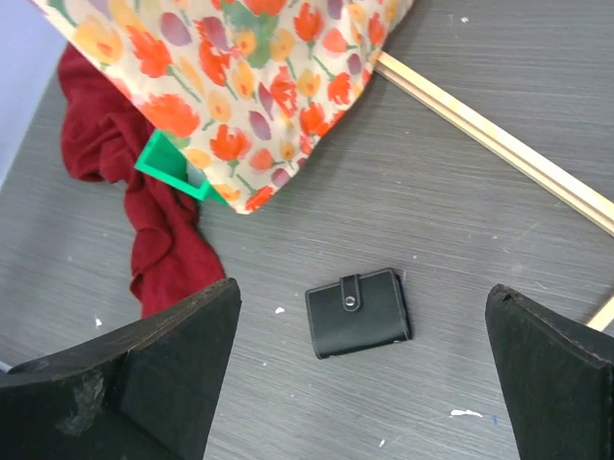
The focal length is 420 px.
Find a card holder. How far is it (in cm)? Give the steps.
Position in the image: (358, 317)
Edge pixels: (309, 323), (404, 302)
Apparent span = sqrt((404 - 309)**2 + (323 - 302)**2) = 97 px
Actual span ~ 10.7 cm
Depth = focal length * actual span / apparent span = 420 * 10.7 / 97 = 46.3 cm
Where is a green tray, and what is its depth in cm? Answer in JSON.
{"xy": [162, 163], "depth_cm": 53.3}
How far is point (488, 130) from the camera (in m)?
0.433
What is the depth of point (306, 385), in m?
0.465
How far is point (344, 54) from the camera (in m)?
0.445
